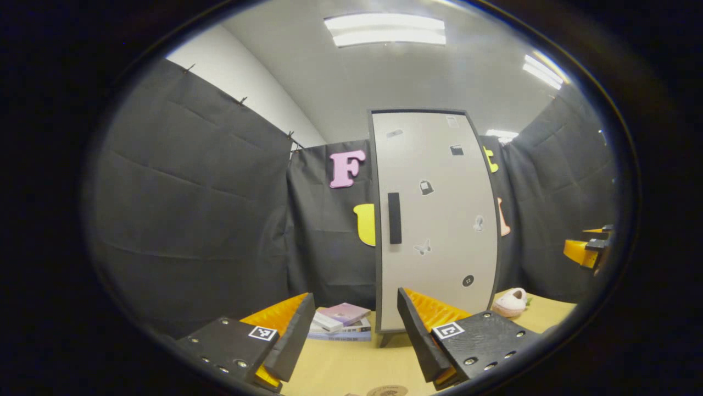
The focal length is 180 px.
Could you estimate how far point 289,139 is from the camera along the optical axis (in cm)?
150.1

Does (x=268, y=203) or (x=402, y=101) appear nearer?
(x=268, y=203)

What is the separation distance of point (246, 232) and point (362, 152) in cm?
108.0

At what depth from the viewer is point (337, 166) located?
136.1cm

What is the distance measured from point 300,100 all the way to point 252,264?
262.5 cm

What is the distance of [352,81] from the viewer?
1.905 m

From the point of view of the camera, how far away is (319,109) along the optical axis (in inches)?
99.32

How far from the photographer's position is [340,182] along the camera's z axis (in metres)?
1.295

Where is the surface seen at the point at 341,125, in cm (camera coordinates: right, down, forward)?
(-15.9, -154.0, 295.3)

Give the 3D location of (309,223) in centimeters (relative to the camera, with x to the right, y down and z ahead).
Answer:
(-28.1, 18.5, 116.5)

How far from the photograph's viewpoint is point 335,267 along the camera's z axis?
3.342 ft

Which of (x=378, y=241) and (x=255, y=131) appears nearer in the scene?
(x=378, y=241)

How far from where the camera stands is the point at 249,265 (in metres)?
0.813

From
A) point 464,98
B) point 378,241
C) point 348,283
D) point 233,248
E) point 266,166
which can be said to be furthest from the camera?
point 464,98

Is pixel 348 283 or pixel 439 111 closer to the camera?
pixel 439 111

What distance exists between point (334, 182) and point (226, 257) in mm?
937

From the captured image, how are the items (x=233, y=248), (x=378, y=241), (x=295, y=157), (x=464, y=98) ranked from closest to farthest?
(x=378, y=241)
(x=233, y=248)
(x=295, y=157)
(x=464, y=98)

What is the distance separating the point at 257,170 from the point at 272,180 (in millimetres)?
150

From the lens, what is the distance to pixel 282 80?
1.797 metres

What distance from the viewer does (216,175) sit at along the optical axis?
74.2 cm

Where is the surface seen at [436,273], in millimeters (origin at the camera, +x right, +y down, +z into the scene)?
(237, 233, 402)

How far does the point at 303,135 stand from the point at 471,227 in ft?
8.357

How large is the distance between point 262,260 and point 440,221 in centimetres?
98.7
